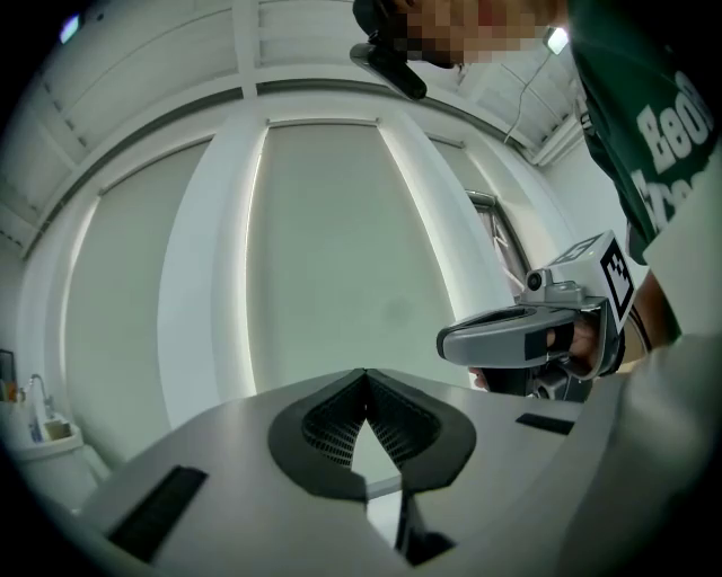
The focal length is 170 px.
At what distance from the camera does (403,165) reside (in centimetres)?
75.9

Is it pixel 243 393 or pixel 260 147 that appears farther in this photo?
pixel 260 147

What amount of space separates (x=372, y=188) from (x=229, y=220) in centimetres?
59.1

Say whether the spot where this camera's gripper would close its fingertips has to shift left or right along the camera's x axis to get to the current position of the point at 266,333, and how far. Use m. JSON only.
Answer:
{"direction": "left", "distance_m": 0.302}

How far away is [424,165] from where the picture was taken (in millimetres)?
632

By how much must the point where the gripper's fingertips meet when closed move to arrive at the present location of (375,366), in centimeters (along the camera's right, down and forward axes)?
(3.6, 19.2, 39.6)

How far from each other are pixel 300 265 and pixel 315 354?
29.8 centimetres

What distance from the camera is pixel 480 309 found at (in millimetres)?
498

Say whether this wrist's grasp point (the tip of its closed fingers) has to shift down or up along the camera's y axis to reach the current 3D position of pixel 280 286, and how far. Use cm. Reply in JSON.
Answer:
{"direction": "up", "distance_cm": 6.1}

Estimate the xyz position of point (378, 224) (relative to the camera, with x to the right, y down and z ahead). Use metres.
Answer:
(0.069, -0.258, 0.654)

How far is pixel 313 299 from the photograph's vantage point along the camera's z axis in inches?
21.14

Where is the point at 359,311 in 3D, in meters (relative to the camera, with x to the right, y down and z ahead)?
(-0.006, 0.074, 0.550)

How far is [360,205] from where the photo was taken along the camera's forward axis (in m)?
0.667

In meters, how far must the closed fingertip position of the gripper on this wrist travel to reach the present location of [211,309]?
0.425

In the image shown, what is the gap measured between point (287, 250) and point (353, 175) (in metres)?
0.485

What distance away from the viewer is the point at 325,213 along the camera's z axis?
632 mm

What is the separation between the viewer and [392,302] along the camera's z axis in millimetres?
575

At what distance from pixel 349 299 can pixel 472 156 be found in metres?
1.551

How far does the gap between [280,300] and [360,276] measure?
0.911ft

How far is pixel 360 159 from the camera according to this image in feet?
2.484

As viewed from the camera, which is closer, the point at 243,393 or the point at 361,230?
the point at 243,393

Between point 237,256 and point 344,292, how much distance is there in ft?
1.246

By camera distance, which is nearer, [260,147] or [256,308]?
[256,308]

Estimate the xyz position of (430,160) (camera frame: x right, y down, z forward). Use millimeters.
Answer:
(297, -554, 600)

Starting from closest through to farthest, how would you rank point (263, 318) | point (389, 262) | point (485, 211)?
point (263, 318) < point (389, 262) < point (485, 211)

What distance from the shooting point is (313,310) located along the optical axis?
52.7cm

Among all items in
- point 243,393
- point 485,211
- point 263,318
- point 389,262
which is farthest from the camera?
point 485,211
